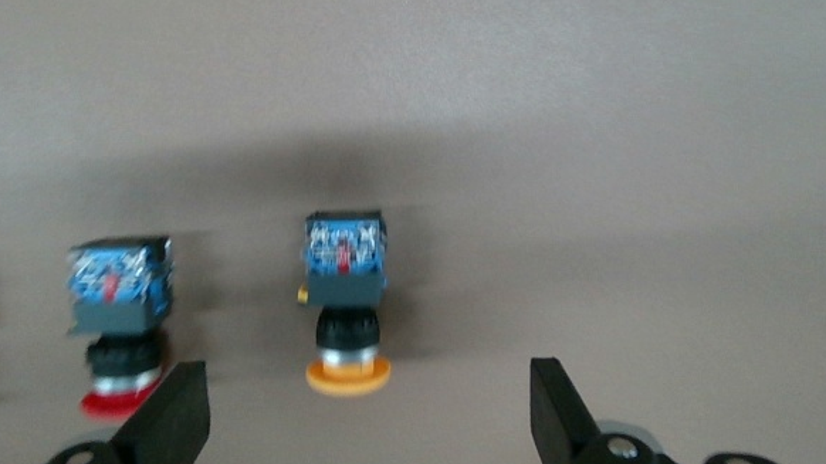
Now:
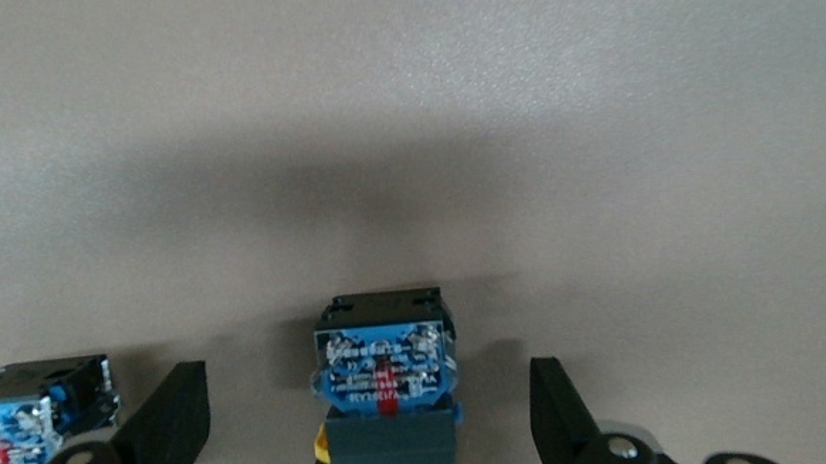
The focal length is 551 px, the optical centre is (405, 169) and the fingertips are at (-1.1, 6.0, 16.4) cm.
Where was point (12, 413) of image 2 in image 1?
[122, 256]
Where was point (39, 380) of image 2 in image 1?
[135, 241]
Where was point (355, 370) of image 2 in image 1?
[326, 246]
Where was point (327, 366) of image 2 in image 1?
[310, 244]
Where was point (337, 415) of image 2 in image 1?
[313, 273]
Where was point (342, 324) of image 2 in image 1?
[321, 218]
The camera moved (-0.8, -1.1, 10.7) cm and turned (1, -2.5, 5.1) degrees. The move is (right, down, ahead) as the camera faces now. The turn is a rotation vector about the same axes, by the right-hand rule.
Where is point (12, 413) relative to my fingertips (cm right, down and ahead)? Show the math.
In image 1: (122, 256)
Lens distortion: small
Corrected for the turn = (122, 256) rotated by (-1, 2.5, -5.1) degrees = (160, 287)
Parallax in x = 160 − 12 = 148 px
Pixels from centre = 160 − 405 = -245 px
Depth = (focal length × move right − pixels from centre × move ahead) ÷ parallax = (551 × (-0.8) − (-245) × 10.7) ÷ 148 = (-440.8 − (-2621.5)) ÷ 148 = 2180.7 ÷ 148 = 14.7 cm
Right of the camera = (x − centre x) × depth ÷ focal length = (12 − 405) × 14.7 ÷ 551 = -10.5 cm
Down from the camera = (y − centre y) × depth ÷ focal length = (413 − 169) × 14.7 ÷ 551 = 6.5 cm
From the fingertips = (right, down, depth) − fingertips = (-10.5, 6.5, 14.7) − (-1.1, 6.0, 16.4) = (-9.4, 0.5, -1.7) cm
Would the fingertips close on that exact spot? no
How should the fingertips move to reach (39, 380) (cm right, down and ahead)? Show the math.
In image 1: (135, 241)
Lens distortion: small
Corrected for the turn = (135, 241) rotated by (-1, 2.5, -5.1) degrees = (171, 272)
Parallax in x = 171 − 39 = 132 px
Pixels from centre = 171 − 405 = -234 px
Depth = (focal length × move right − pixels from centre × move ahead) ÷ parallax = (551 × (-0.8) − (-234) × 10.7) ÷ 132 = (-440.8 − (-2503.8)) ÷ 132 = 2063 ÷ 132 = 15.6 cm
Right of the camera ≈ -10.5 cm
Down from the camera ≈ 6.1 cm
From the fingertips = (right, down, depth) − fingertips = (-10.5, 6.1, 15.6) − (-1.1, 6.0, 16.4) = (-9.4, 0.1, -0.8) cm
Would the fingertips close on that exact spot? no
